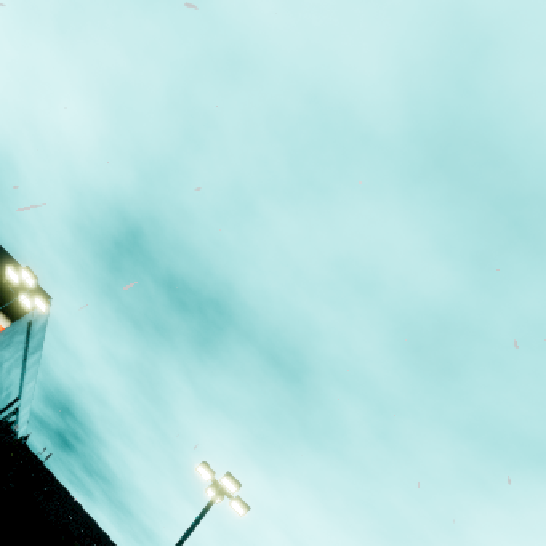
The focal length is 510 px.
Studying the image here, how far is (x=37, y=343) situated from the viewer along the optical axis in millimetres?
25313

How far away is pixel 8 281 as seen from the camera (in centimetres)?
2210

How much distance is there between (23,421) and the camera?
3398cm

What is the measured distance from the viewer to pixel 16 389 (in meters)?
28.9

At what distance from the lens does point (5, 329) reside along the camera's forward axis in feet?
69.2

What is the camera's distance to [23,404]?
3101 centimetres

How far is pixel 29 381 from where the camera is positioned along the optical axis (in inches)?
1134
